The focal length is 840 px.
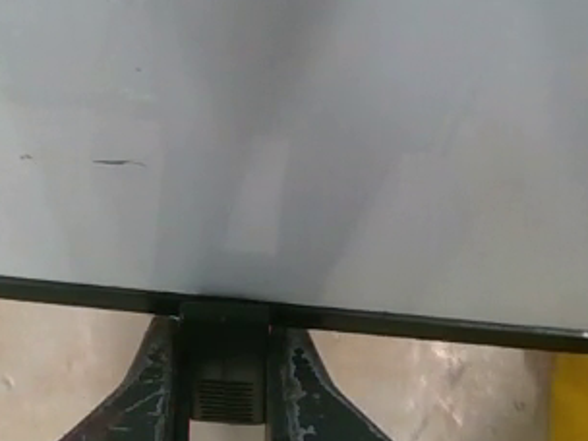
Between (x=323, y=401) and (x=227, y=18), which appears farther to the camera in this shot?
(x=323, y=401)

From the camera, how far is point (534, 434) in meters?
0.16

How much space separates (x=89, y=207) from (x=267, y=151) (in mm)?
28

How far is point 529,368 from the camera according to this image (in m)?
0.16

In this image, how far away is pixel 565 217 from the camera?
0.364ft

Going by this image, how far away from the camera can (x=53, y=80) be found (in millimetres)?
91

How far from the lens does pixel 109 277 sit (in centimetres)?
12.6

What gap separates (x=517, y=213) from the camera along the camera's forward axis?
111mm

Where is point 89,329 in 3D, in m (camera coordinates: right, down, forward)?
(-0.038, 0.020, 0.155)

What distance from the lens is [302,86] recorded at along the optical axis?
0.296 feet

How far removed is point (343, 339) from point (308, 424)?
63 mm

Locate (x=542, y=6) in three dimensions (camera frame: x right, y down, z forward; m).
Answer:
(0.024, -0.020, 0.080)

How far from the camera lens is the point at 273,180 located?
0.10 metres

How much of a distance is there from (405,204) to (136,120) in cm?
3.6

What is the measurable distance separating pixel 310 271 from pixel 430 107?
0.135 ft

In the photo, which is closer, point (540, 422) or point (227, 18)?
point (227, 18)

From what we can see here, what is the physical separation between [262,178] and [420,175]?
20 millimetres

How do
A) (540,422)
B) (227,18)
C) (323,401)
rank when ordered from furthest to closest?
(540,422) → (323,401) → (227,18)

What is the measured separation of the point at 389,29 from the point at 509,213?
0.125 feet

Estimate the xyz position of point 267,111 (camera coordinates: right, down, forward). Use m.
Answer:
(-0.003, -0.012, 0.094)

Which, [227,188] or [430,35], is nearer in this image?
[430,35]

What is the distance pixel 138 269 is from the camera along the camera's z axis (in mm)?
124

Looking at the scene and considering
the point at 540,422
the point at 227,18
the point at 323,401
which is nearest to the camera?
the point at 227,18
